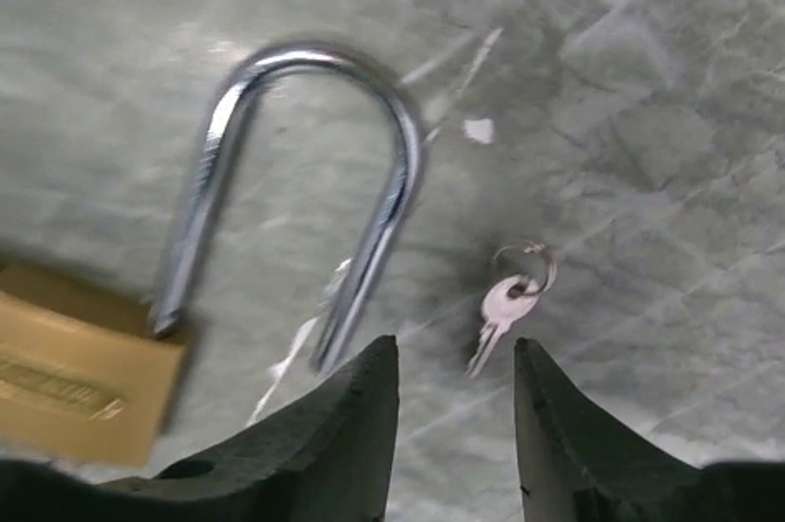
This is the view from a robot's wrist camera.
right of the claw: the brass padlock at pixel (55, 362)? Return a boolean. false
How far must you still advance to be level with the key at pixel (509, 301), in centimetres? The key at pixel (509, 301) is 1.7cm ahead.
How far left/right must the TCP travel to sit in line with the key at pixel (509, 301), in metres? It's 0.014m to the right.
